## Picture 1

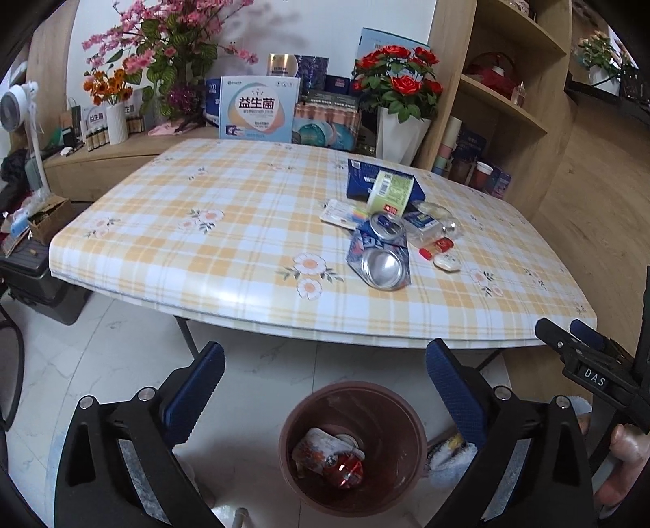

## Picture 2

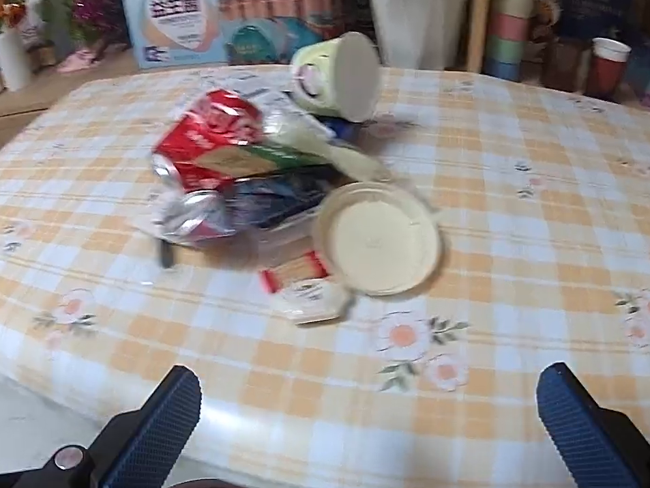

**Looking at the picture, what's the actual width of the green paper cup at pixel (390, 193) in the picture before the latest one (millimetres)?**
Close to 56 mm.

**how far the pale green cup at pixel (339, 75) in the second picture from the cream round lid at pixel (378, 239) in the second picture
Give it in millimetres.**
Around 149 mm, point to point.

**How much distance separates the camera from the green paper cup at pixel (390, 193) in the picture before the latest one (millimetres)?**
The green paper cup at pixel (390, 193) in the picture before the latest one sits about 341 mm away.

